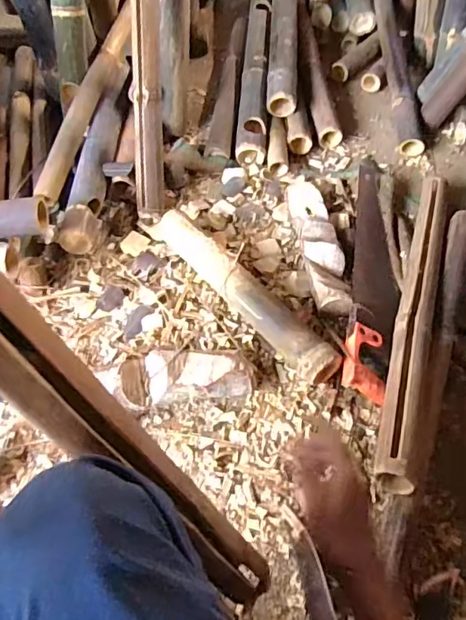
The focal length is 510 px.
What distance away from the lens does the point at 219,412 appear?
0.815 metres

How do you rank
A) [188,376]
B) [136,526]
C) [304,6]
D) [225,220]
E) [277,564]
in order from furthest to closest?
[304,6], [225,220], [188,376], [277,564], [136,526]

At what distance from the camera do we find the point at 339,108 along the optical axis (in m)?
1.265

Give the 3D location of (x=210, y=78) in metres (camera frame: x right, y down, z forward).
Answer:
(-0.064, -0.651, 1.374)

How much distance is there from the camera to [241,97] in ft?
3.889

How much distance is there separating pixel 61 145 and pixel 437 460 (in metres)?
0.873

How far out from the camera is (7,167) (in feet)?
3.468

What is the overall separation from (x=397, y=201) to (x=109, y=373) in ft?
2.232

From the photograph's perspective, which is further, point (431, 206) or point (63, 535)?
point (431, 206)

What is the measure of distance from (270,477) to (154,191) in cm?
56.8

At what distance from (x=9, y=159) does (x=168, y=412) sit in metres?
0.670

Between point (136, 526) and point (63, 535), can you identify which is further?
point (136, 526)

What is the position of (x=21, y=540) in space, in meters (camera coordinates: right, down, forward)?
(-0.123, 0.132, 0.310)

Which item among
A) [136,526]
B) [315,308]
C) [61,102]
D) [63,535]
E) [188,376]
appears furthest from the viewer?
[61,102]

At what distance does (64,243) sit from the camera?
922 millimetres

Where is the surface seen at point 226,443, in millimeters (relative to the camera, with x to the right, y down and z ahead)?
(-11, 192, 784)

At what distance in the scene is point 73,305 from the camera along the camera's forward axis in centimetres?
91.9

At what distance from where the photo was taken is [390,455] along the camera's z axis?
69.9cm

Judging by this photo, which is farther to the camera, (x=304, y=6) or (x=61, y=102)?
(x=304, y=6)

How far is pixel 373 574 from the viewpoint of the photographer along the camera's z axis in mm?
470

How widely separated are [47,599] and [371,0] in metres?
1.545

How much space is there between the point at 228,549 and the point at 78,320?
0.511 meters

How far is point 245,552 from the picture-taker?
53.7 centimetres
